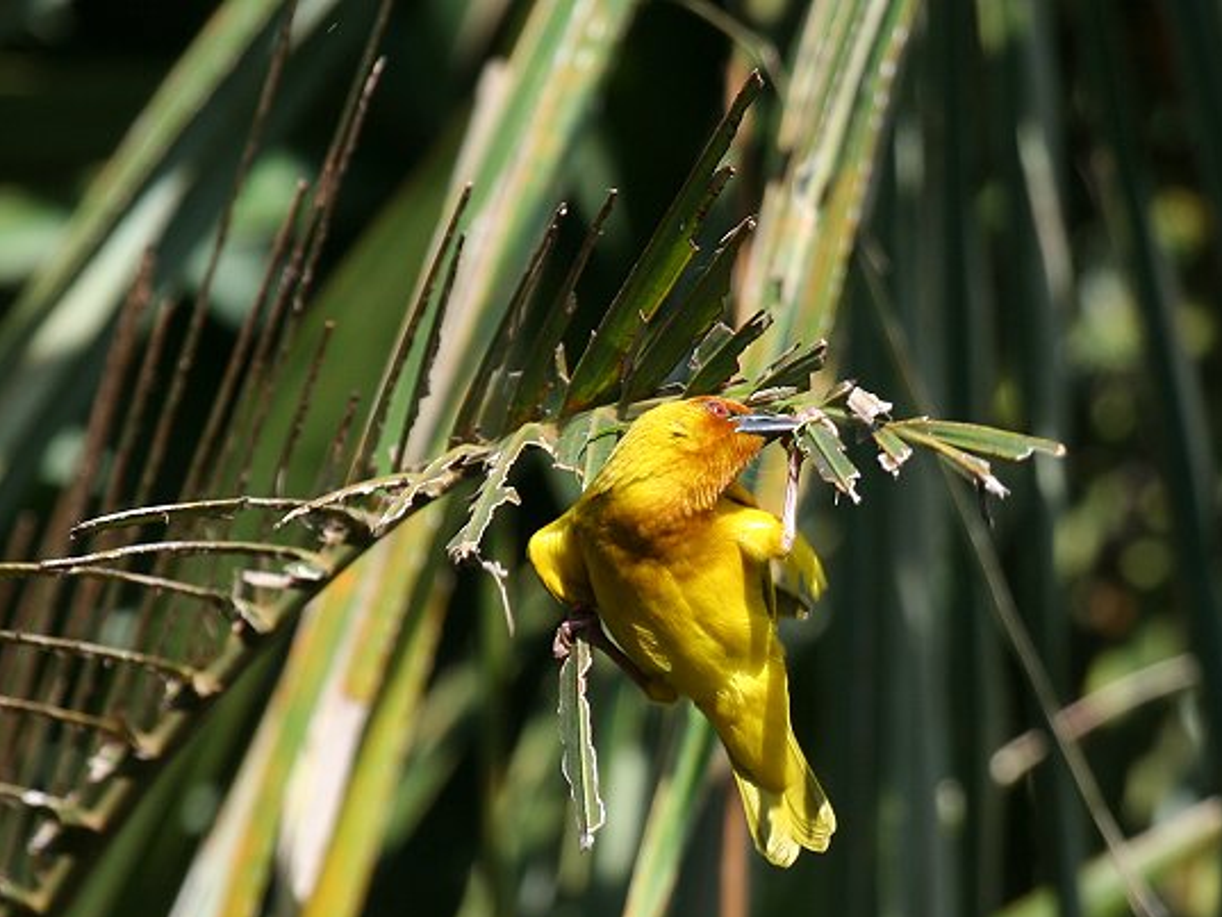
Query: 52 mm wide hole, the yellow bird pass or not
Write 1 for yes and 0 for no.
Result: 0
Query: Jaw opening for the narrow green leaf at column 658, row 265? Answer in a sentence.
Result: I'd estimate 12 mm.
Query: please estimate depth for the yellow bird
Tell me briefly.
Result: Estimated at 947 mm.
